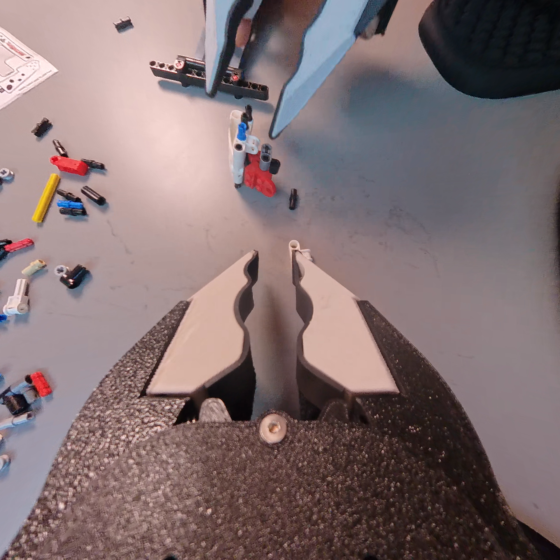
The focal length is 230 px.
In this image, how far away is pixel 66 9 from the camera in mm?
226

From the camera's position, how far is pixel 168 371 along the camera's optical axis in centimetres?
6.8

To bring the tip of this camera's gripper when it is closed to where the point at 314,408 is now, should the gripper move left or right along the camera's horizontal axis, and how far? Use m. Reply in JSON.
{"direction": "right", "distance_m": 0.021}

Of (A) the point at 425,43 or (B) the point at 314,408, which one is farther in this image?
(A) the point at 425,43

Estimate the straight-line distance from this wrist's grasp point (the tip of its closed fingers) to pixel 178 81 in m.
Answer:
0.19

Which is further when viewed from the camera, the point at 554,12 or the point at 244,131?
the point at 554,12

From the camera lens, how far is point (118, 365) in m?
0.07

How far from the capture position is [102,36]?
219 millimetres

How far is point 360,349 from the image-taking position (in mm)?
76

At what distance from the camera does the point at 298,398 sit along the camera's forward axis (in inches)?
5.76

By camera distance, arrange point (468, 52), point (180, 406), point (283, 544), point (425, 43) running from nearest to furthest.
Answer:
point (283, 544) → point (180, 406) → point (468, 52) → point (425, 43)

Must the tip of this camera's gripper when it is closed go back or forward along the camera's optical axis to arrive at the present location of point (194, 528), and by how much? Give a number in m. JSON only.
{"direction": "back", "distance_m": 0.114}

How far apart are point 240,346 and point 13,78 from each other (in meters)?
0.31

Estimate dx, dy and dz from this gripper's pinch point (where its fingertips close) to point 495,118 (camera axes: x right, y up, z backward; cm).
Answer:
(19.4, 13.1, -5.9)

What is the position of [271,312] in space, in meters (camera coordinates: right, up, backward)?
(-0.005, -0.022, -0.160)

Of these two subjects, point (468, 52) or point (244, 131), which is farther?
point (468, 52)

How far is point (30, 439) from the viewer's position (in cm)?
13.4

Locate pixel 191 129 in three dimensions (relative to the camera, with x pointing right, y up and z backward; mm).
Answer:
(-74, 125, -196)

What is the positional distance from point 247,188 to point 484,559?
19.6cm

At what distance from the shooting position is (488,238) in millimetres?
180

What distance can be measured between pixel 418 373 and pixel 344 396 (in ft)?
0.08

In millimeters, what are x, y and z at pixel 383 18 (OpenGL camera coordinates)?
(88, 221, -199)

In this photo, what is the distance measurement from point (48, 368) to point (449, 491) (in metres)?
0.20

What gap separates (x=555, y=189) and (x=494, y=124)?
0.07 metres

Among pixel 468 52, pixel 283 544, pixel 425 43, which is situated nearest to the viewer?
pixel 283 544

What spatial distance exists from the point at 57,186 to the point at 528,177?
0.38 metres

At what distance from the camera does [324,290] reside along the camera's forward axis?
0.10m
